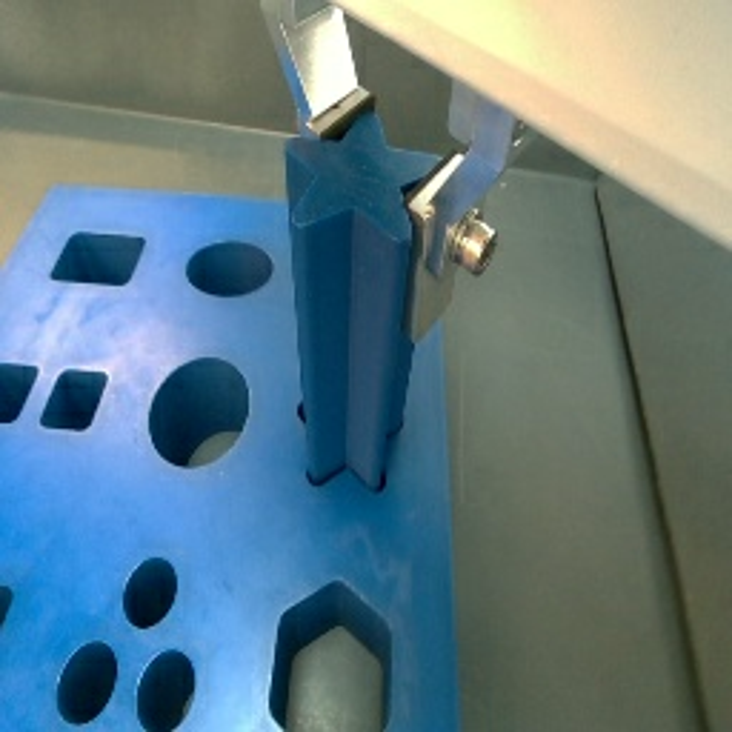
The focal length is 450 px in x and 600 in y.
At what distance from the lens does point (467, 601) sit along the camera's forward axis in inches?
8.23

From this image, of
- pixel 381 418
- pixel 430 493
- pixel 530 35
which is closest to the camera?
pixel 530 35

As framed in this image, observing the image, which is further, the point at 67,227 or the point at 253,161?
the point at 253,161

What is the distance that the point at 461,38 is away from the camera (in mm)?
75

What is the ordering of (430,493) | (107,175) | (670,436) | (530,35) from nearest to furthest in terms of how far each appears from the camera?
1. (530,35)
2. (430,493)
3. (670,436)
4. (107,175)

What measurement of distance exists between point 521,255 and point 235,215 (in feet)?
0.653

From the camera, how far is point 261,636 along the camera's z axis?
0.153 m

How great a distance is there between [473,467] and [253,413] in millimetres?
121

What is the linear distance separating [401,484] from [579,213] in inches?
10.12

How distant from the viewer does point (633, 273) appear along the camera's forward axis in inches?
11.55

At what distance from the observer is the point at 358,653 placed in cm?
19.2

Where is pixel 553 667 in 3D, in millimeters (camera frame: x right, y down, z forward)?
(87, 101, 197)

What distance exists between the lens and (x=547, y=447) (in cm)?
24.9

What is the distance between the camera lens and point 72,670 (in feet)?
0.490

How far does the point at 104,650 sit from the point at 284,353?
111 mm

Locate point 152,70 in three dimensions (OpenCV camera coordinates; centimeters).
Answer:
(-17.2, -18.7, 37.2)

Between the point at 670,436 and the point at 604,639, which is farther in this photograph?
the point at 670,436

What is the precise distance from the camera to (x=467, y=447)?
24.7 cm

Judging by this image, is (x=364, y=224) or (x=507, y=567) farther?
(x=507, y=567)

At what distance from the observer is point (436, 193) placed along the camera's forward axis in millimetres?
106

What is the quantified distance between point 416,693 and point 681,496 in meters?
0.165

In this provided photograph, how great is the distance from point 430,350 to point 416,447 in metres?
0.041

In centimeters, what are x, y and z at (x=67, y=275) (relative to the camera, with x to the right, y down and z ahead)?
(-15.9, -3.7, 24.2)
